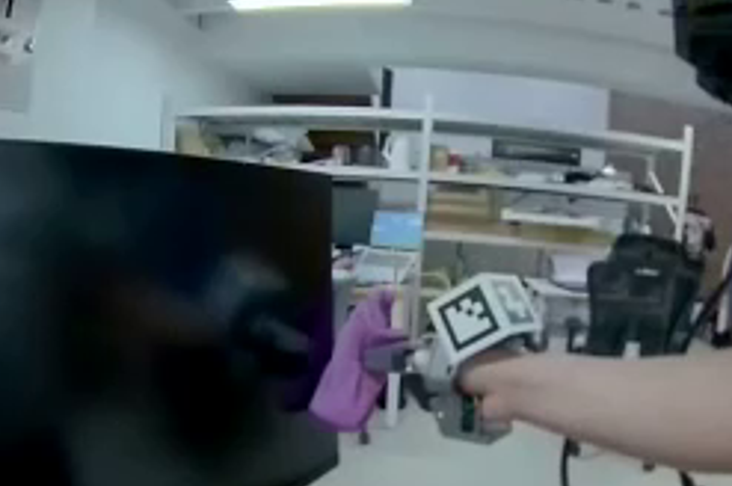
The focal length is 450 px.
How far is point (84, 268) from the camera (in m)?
0.245
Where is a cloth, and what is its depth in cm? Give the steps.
Position in the image: (348, 395)
Edge pixels: (334, 427), (393, 291)
Span in the image = sqrt((393 - 334)^2 + (427 - 291)^2) = 148 px
True span ≈ 17.8 cm
Distance from the camera = focal length * true span / span in the image = 450 * 17.8 / 148 = 54.1 cm
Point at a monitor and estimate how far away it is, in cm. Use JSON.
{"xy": [102, 386], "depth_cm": 26.4}
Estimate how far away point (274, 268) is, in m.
0.398
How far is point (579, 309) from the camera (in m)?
2.781
